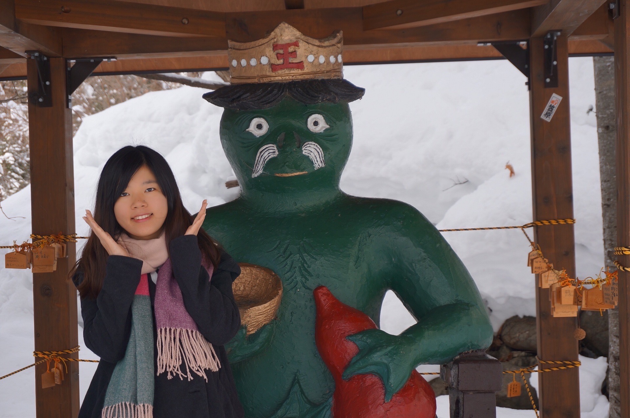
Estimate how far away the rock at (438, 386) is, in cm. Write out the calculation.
Endpoints: (435, 377), (444, 395)
Physical span ≈ 15.3 cm
Span in the image = √((444 - 435)² + (395 - 377)²) = 20 px
Focal length ≈ 620 px
Distance from the camera = focal length × physical span / span in the image = 620 × 15.3 / 20 = 474.3 cm
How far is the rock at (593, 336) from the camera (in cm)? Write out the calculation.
Endpoints: (597, 311), (597, 356)
Physical span ≈ 33.4 cm
Span in the image = 356 - 311 = 45 px
Distance from the camera = focal length × physical span / span in the image = 620 × 33.4 / 45 = 460.2 cm
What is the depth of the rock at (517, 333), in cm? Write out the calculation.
Endpoints: (499, 333), (536, 333)
Physical span ≈ 28.2 cm
Span in the image = 536 - 499 = 37 px
Distance from the camera = focal length × physical span / span in the image = 620 × 28.2 / 37 = 472.5 cm
